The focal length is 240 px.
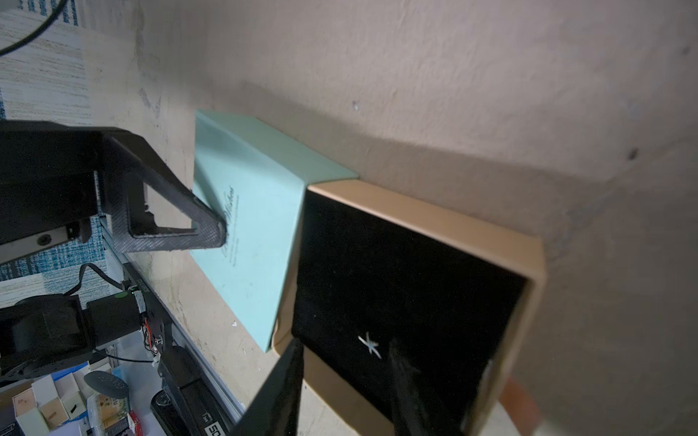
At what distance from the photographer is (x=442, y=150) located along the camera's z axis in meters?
0.093

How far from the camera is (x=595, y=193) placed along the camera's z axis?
0.232ft

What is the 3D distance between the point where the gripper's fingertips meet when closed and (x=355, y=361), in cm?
1.6

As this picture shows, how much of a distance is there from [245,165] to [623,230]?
13.5 centimetres

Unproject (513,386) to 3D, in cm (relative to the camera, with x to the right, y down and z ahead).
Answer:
(6.3, 5.9, 9.1)

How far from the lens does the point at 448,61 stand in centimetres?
8.7

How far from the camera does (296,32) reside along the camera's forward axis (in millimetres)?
128

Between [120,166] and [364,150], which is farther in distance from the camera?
[120,166]

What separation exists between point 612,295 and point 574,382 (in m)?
0.031

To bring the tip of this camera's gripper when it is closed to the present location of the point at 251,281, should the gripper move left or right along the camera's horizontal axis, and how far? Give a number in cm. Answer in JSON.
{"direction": "left", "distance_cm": 4.8}

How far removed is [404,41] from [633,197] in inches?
3.36

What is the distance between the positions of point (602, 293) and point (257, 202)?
0.417ft

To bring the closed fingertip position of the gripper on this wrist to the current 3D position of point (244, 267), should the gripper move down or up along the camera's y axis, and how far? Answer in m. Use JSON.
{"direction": "up", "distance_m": 0.026}

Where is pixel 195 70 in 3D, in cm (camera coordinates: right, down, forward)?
(-12.1, -11.0, 19.8)

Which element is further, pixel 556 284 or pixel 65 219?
pixel 65 219

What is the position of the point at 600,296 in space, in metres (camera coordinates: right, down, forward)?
(0.077, 0.023, 0.073)

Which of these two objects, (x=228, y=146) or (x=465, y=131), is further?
(x=228, y=146)

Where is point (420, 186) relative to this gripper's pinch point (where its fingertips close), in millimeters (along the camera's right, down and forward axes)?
(31, -62, 6)

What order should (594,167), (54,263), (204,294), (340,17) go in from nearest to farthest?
(594,167) < (340,17) < (204,294) < (54,263)

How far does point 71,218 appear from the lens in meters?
0.138

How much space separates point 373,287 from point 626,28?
0.098 metres

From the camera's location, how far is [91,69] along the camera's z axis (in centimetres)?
42.4

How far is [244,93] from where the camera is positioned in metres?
0.163

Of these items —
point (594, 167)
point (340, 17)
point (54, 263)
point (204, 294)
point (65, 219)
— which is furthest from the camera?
point (54, 263)

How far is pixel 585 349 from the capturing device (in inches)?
3.05

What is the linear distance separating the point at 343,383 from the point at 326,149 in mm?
106

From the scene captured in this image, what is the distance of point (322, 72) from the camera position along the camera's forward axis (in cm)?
12.2
